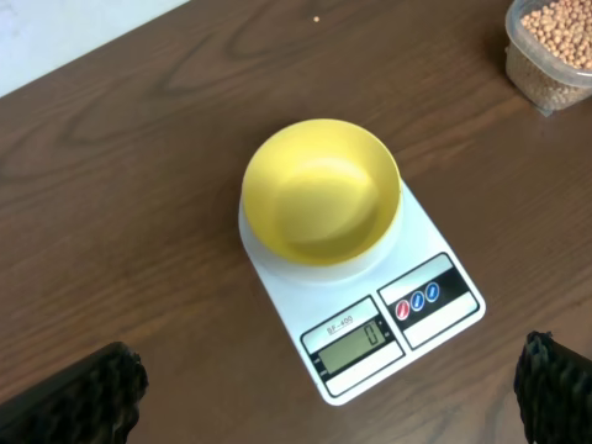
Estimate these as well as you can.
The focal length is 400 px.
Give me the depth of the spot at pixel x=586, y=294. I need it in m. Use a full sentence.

In this image, the depth of the spot at pixel x=586, y=294 is roughly 0.320 metres.

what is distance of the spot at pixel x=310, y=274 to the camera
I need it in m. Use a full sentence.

The distance from the camera to the spot at pixel x=310, y=274 is 0.309 metres.

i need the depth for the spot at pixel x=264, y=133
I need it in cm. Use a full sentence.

From where the picture was taken, the spot at pixel x=264, y=133 is about 42.3 centimetres away.

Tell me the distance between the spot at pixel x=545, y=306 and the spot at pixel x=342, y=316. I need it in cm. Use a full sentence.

distance from the spot at pixel x=545, y=306 to the spot at pixel x=342, y=316 is roughly 17.4 centimetres

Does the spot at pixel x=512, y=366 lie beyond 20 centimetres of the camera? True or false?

true

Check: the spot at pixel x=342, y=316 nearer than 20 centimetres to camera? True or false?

false

